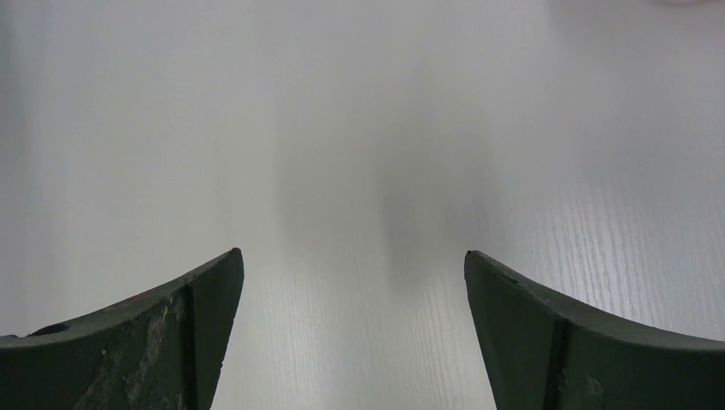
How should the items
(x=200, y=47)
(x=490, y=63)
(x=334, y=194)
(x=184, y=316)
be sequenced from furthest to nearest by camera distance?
(x=200, y=47), (x=334, y=194), (x=490, y=63), (x=184, y=316)

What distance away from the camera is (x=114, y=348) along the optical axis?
70 millimetres

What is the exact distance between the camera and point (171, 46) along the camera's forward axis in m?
0.352

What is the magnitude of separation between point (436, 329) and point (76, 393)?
0.218 metres

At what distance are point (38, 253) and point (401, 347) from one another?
411 mm

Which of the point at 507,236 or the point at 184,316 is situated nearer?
the point at 184,316

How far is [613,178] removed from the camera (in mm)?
220

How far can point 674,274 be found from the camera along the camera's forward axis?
0.677 feet

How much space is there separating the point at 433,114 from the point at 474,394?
190mm

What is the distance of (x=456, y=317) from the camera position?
24.5cm

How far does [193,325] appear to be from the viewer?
103 millimetres

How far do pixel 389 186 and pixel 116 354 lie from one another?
0.212 m

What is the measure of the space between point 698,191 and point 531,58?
12.3 cm

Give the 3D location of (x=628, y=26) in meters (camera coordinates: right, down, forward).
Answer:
(0.162, -0.111, 0.222)

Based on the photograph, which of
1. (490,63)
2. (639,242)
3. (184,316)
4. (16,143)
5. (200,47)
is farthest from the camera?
(16,143)

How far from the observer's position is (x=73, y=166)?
1.278ft

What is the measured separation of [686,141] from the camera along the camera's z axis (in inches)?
8.20

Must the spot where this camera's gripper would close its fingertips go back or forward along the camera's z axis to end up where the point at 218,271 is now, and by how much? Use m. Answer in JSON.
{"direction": "back", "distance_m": 0.027}

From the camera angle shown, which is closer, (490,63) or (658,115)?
(658,115)

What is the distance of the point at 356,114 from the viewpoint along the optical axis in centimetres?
28.0

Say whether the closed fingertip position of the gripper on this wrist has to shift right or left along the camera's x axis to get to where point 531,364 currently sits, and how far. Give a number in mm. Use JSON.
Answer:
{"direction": "right", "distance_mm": 47}

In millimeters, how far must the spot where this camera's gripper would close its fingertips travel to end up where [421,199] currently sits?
122

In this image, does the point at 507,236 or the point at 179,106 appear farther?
the point at 179,106

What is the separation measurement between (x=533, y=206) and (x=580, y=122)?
5.9cm

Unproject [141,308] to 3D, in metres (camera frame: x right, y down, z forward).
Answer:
(-0.052, 0.024, 0.086)

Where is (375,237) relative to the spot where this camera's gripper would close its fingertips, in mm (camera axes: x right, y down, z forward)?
(13, 1, 120)

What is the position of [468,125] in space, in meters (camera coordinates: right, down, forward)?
(0.072, -0.056, 0.251)
